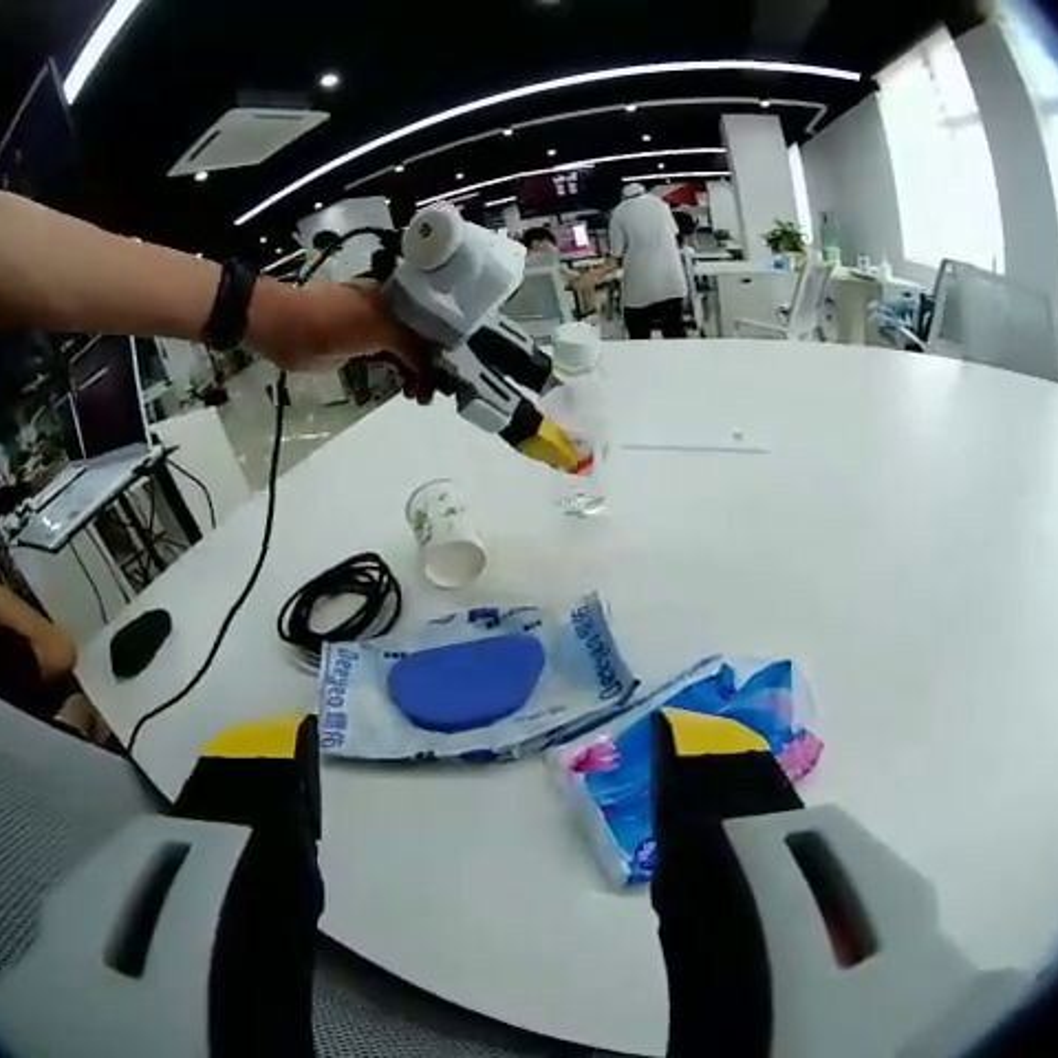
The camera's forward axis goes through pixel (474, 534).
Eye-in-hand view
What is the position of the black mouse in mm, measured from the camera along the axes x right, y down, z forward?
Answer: (-371, 131, 405)
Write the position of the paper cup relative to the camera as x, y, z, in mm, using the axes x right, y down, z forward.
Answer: (-26, 7, 378)
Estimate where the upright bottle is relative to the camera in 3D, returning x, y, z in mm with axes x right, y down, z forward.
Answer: (72, -71, 317)
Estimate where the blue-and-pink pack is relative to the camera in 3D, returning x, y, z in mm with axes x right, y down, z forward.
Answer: (68, 136, 195)
